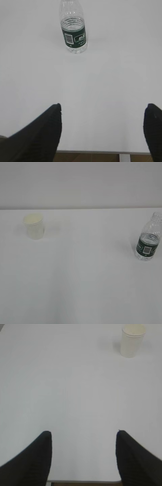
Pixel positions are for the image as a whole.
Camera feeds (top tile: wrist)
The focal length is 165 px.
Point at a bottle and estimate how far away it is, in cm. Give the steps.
Location: (74, 27)
Edge pixels: (61, 27), (84, 24)
Size in the image = √((84 − 61)² + (27 − 24)²) = 23 px
Actual size ≈ 5.7 cm
Distance = focal length × actual size / size in the image = 165 × 5.7 / 23 = 40.9 cm
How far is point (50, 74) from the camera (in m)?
0.408
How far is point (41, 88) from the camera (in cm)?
38.1
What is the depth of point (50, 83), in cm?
39.0
